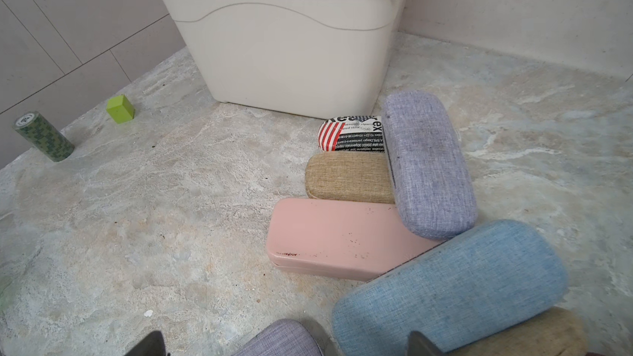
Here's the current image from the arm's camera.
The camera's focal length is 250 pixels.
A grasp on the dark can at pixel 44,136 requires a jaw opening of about 4 centimetres.
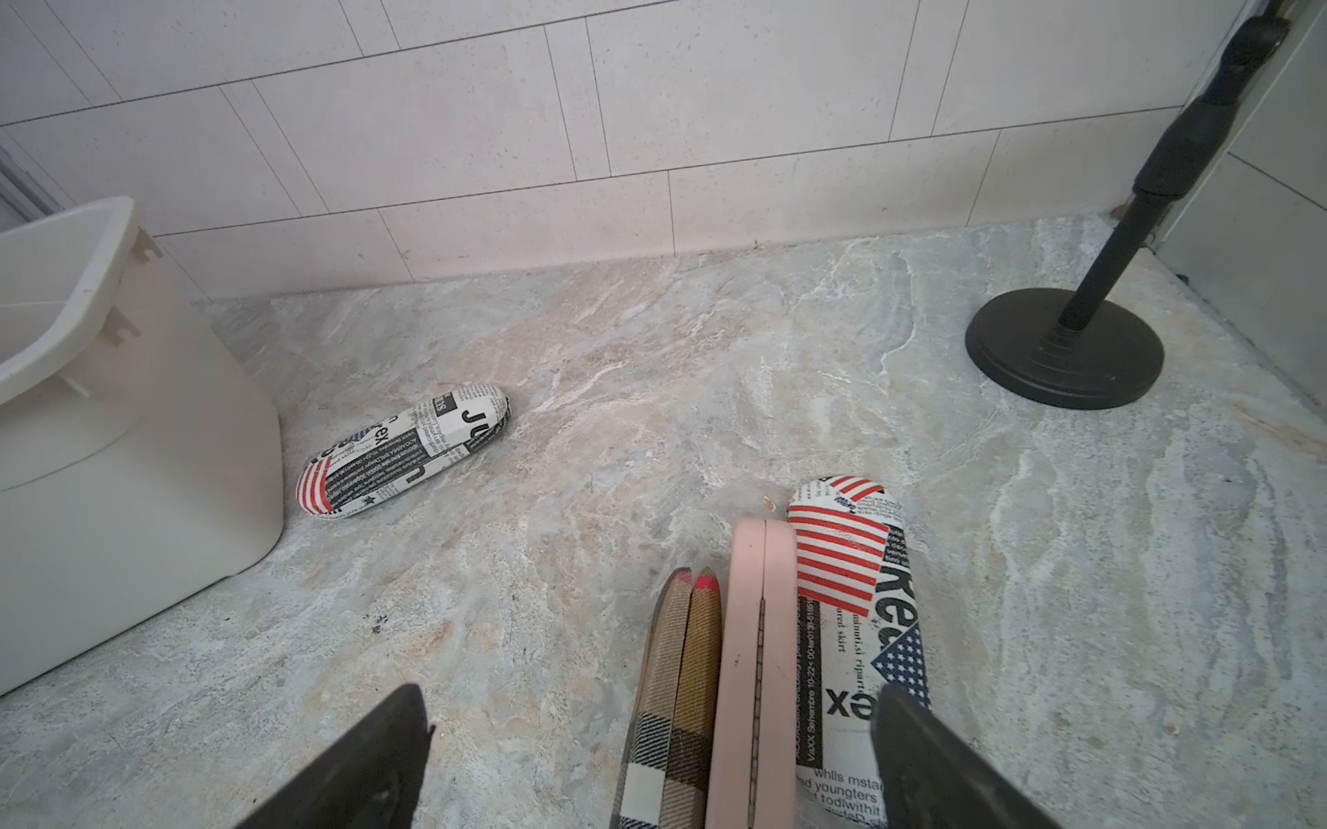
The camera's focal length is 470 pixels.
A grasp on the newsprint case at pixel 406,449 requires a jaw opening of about 5 centimetres.
